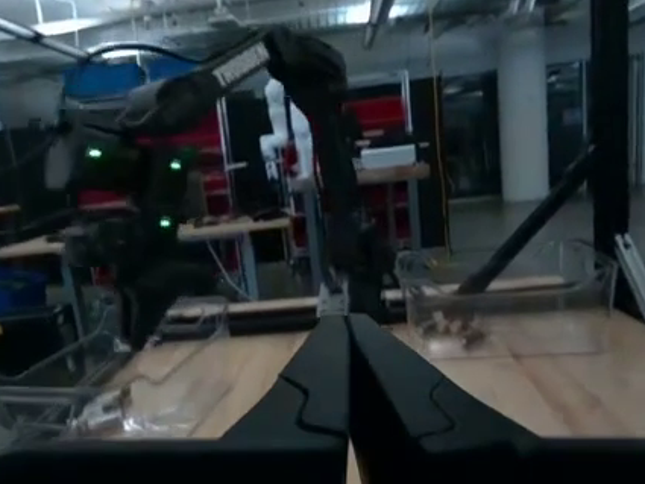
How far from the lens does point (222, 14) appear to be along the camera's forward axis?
4699mm

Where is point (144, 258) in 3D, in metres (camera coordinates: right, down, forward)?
(-0.172, 0.016, 0.468)

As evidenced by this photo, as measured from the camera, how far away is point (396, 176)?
2626 mm

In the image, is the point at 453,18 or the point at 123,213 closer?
the point at 123,213

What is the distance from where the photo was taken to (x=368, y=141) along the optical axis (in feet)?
9.63

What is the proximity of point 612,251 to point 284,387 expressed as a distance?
782 millimetres

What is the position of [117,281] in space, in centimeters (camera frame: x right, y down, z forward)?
(-20.4, 3.9, 47.8)

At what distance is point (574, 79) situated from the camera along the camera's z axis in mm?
5057

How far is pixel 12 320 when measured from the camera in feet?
7.46

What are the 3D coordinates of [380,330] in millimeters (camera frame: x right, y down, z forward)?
(11, 17, 95)

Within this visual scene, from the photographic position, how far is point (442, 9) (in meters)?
4.96

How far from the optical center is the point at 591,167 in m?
0.71

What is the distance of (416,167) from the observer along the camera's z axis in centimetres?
266.6

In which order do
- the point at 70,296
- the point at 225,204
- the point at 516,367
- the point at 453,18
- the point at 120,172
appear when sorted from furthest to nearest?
the point at 453,18
the point at 225,204
the point at 70,296
the point at 516,367
the point at 120,172

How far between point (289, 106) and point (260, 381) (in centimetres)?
228.4

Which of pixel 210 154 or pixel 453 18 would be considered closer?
pixel 210 154

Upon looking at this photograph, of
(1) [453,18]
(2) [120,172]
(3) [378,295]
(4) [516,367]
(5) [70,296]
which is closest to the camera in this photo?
(2) [120,172]

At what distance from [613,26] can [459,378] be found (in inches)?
20.09

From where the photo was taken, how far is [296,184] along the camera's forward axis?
2794mm

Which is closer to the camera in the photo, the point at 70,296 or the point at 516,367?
the point at 516,367

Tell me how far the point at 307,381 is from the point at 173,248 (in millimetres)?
438

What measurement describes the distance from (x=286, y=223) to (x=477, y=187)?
2930 mm

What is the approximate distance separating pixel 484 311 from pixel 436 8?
496.0cm
